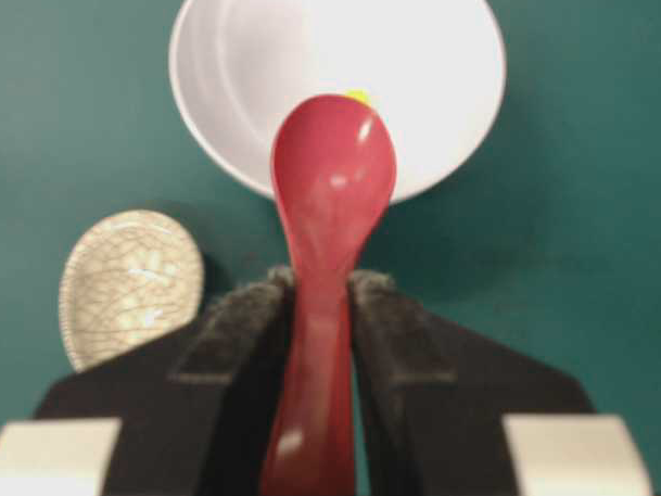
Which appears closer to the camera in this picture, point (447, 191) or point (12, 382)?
point (12, 382)

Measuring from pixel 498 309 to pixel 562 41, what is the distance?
169mm

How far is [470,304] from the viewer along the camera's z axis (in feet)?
1.18

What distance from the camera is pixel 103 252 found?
13.23 inches

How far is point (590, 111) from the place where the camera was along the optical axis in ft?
1.31

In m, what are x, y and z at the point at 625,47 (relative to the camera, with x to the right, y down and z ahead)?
(0.173, -0.118, 0.415)

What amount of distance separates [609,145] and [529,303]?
0.11m

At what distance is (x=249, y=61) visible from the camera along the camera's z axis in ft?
1.22

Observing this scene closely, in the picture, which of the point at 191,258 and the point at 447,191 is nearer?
the point at 191,258

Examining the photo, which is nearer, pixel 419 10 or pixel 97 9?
pixel 419 10

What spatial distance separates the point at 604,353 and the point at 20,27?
364 millimetres

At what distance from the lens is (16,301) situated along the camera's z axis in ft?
1.14

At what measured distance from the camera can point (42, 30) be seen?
40.2 centimetres

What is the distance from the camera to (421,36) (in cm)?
37.3

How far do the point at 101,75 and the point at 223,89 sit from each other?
0.08m

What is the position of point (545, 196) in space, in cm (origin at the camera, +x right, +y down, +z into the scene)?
(11.6, -2.7, 38.1)

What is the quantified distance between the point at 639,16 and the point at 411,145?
0.579ft

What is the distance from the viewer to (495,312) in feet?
1.18

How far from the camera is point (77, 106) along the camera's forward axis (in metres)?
0.39

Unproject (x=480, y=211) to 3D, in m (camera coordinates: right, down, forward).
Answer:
(0.080, -0.020, 0.376)

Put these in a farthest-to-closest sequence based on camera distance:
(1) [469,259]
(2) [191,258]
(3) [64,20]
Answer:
(3) [64,20]
(1) [469,259]
(2) [191,258]

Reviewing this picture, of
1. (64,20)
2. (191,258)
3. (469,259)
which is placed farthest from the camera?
(64,20)

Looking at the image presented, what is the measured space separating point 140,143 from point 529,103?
216 millimetres
